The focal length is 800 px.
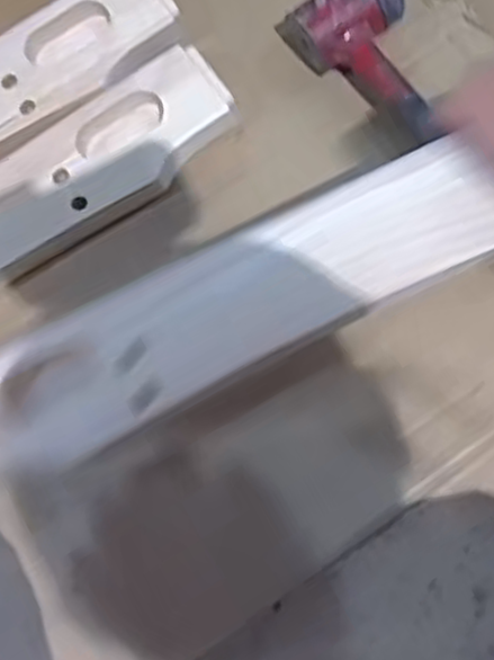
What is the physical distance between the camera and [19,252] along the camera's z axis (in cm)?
50.6

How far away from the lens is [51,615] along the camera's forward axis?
48.0cm

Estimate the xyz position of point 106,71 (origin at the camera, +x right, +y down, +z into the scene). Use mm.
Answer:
(-86, -164, 517)

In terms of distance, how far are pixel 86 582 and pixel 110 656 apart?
0.042 meters

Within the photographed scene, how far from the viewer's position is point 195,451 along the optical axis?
476 mm

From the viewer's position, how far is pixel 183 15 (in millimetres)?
547

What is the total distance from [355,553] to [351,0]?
1.094 ft

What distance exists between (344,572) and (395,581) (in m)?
0.029

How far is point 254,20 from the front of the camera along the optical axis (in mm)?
537

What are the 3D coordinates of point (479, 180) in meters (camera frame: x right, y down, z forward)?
(0.106, -0.068, 0.349)

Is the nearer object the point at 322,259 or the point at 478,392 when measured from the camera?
the point at 322,259

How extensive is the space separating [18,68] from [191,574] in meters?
0.335

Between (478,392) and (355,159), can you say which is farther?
(355,159)

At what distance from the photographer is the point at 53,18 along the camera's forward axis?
0.529 m

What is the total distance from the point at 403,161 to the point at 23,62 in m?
0.287

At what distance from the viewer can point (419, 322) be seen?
45.7 cm

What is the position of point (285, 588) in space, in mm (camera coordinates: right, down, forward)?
(24, 146, 464)

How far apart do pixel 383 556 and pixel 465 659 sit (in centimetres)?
7.0

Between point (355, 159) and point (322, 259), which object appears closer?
point (322, 259)

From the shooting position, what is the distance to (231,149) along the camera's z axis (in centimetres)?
52.5

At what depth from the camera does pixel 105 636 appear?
0.473m

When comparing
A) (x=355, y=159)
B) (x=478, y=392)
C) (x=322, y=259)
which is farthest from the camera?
(x=355, y=159)

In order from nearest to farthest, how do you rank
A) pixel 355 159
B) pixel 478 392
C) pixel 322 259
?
pixel 322 259 → pixel 478 392 → pixel 355 159
